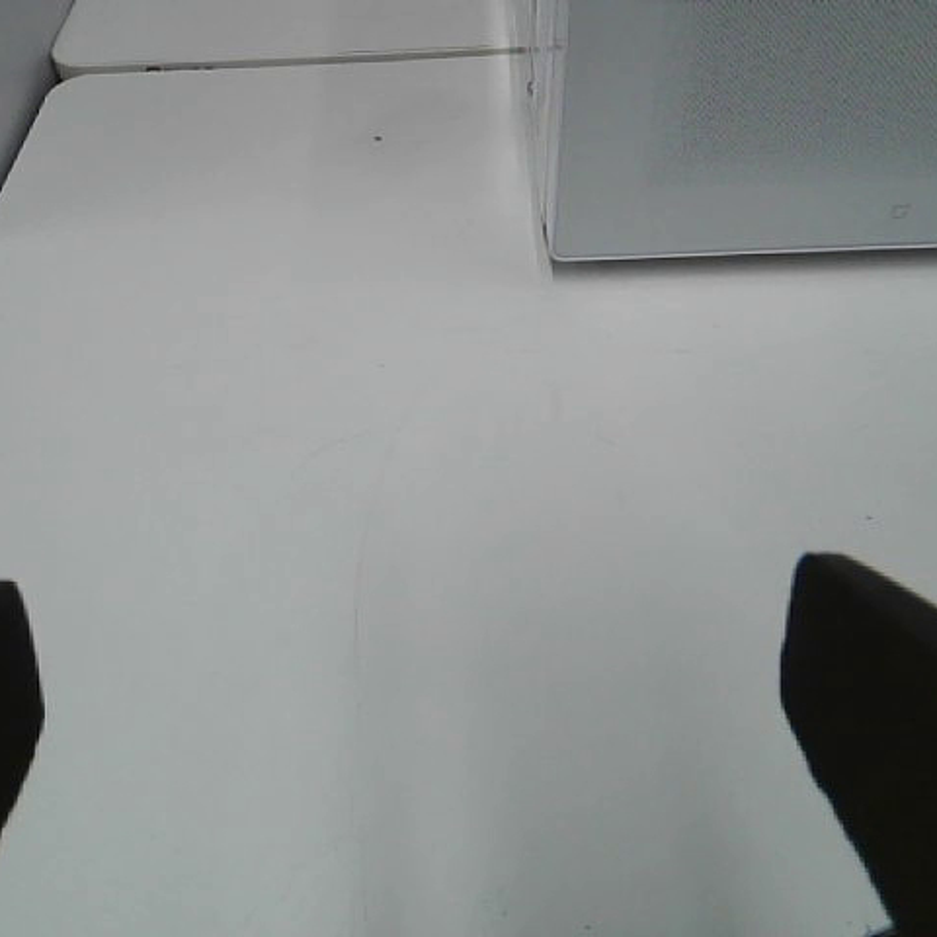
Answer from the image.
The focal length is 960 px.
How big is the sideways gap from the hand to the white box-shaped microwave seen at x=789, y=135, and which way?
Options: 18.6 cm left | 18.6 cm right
18.6 cm right
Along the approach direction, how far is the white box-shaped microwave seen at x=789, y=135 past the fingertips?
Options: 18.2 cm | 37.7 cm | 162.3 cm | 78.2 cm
37.7 cm
